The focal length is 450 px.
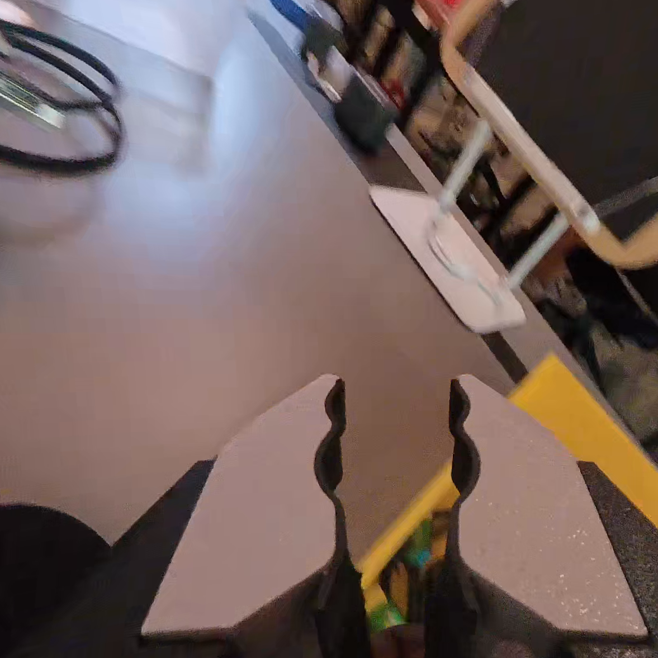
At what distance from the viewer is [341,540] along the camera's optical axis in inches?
2.82

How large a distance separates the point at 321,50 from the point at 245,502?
79.9cm

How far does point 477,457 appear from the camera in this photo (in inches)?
3.46

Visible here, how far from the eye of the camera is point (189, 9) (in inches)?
20.37

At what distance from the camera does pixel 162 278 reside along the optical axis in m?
0.349

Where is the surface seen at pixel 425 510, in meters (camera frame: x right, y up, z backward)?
(0.049, -0.092, -0.208)

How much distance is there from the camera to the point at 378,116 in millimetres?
651

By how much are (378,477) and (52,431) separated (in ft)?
0.633

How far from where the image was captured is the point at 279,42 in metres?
0.759

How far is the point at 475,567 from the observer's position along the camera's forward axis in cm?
6.3

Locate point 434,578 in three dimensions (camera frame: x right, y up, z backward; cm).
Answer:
(6.6, -15.6, -25.0)

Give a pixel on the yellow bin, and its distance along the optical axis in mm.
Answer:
(593, 430), 328 mm

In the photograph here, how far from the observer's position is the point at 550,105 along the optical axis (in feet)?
1.532
